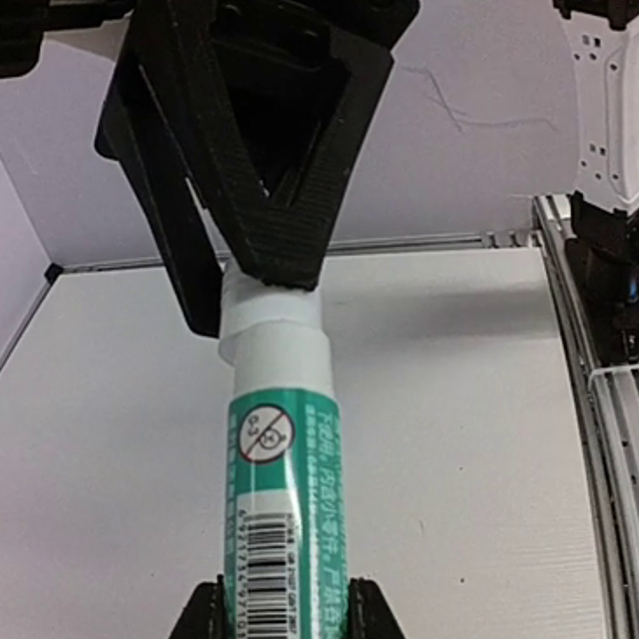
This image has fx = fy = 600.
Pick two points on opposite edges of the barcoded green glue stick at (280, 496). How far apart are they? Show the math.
True size ~ 1.8 cm
Edge pixels: (226, 497), (341, 496)
Apparent size = sqrt((341 - 226)**2 + (497 - 496)**2) = 115 px
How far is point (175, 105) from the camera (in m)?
0.124
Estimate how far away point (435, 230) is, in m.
0.801
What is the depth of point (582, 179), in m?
0.498
